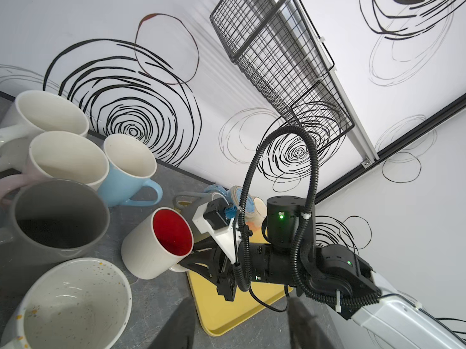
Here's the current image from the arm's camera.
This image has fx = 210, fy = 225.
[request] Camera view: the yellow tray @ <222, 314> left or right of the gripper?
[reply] Easy: left.
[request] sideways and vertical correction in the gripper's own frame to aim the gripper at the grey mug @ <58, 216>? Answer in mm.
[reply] The alignment correction needed for the grey mug @ <58, 216> in the gripper frame is 221 millimetres to the left and 58 millimetres down.
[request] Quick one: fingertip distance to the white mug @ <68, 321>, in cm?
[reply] Close to 28.1 centimetres.
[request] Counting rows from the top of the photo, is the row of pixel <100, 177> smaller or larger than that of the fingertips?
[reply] The row number is smaller for pixel <100, 177>.
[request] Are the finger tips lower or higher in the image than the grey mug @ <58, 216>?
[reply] In the image, the finger tips appear lower than the grey mug @ <58, 216>.
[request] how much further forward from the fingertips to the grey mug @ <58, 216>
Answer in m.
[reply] That'd be 0.155 metres.
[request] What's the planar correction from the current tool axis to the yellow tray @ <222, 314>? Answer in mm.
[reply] It's 36 millimetres to the left and 316 millimetres down.
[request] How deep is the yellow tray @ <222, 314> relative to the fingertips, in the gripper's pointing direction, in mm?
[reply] 209 millimetres ahead.
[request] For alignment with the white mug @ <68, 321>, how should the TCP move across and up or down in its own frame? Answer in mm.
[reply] In the end effector's frame, pointing the fingers straight at the white mug @ <68, 321> calls for a shift of 207 millimetres to the left and 162 millimetres down.
